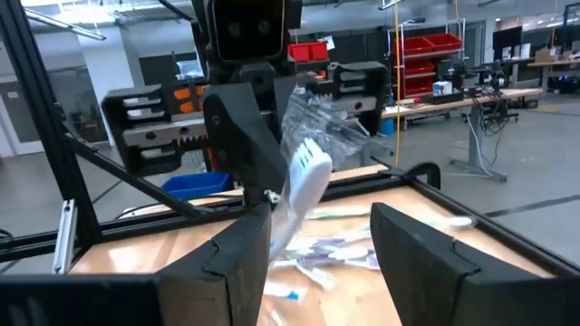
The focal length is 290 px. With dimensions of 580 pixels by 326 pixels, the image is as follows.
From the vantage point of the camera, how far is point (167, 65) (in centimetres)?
374.5

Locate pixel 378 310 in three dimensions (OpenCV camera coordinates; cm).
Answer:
(10.5, 17.6, 35.3)

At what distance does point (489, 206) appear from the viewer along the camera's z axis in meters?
2.172

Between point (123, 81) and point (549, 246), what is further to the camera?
point (123, 81)

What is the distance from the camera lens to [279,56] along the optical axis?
0.214m

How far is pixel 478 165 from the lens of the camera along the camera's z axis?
2.714 metres

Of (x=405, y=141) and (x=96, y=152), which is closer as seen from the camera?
(x=96, y=152)

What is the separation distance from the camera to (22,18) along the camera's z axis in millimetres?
494

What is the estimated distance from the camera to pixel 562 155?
9.545 feet

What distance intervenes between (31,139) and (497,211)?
632.0cm

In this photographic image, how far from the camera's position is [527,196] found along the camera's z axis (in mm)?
2232

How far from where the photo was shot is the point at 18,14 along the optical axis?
1.610 feet

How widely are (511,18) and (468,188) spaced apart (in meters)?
4.177

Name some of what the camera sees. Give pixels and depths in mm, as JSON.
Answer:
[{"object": "wrapped brush", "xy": [304, 177], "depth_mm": 123}]

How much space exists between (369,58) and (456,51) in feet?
4.431

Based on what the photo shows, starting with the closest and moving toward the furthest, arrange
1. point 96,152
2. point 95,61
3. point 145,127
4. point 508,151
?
point 145,127 < point 96,152 < point 508,151 < point 95,61

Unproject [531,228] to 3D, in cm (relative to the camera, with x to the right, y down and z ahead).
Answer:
(152.1, 40.4, 184.2)

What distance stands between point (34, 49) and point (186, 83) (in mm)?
1982
